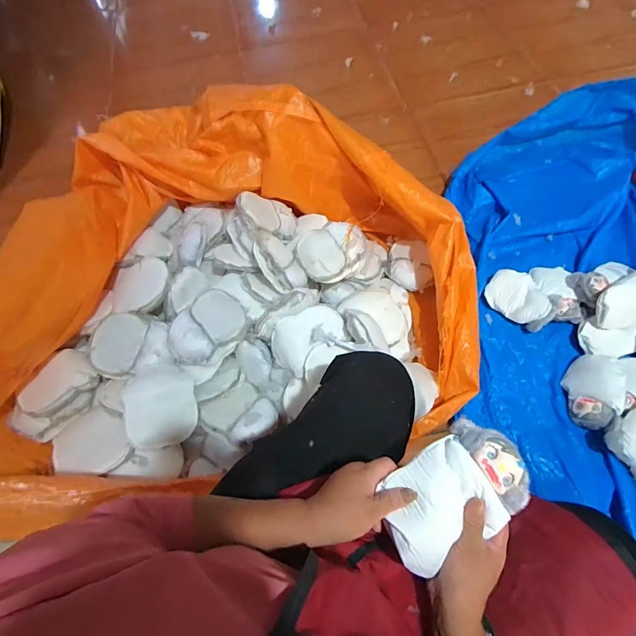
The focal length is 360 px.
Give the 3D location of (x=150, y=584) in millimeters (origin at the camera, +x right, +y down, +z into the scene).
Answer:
(-109, 174, 237)

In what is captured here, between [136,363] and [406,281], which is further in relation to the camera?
[406,281]

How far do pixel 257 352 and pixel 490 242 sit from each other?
0.750 m

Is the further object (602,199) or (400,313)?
(602,199)

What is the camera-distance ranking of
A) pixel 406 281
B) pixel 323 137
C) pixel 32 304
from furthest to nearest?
pixel 406 281, pixel 323 137, pixel 32 304

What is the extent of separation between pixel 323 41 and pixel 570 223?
127.5 cm

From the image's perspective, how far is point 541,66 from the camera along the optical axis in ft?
4.715

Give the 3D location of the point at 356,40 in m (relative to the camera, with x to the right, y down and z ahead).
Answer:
(0.169, -1.204, 1.577)

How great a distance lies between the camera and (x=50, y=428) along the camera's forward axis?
2.648 feet

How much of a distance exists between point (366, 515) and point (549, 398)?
0.735 meters

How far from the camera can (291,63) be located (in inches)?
59.78

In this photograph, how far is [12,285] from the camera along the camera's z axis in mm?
669

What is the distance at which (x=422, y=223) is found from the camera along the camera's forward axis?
0.897 meters

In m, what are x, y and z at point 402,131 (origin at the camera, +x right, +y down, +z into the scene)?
(0.314, -0.694, 1.353)

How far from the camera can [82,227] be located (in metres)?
0.870

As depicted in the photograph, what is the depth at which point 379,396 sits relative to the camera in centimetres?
55.4

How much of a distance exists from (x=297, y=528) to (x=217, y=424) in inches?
18.20

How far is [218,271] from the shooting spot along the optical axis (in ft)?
3.336

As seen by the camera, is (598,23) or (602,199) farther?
(598,23)

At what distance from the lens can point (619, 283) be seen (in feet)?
2.833

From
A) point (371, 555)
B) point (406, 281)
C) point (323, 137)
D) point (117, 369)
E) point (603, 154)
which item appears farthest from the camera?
point (603, 154)

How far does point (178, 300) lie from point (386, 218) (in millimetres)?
652

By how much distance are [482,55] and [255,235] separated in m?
1.331
